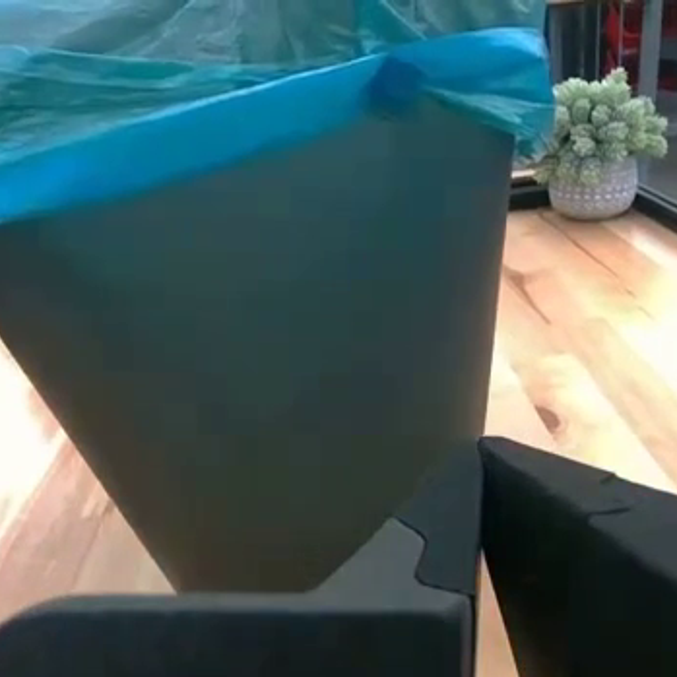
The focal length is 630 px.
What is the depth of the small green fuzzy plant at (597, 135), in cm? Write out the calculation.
Physical size ~ 8.9 cm
Opposite edges: (586, 81), (604, 166)
Apparent size = sqrt((604 - 586)**2 + (166 - 81)**2) = 87 px
Depth = focal length * physical size / apparent size = 630 * 8.9 / 87 = 64.4 cm
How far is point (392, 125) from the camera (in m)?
0.157
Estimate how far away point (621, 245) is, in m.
0.607
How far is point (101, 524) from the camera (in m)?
0.340
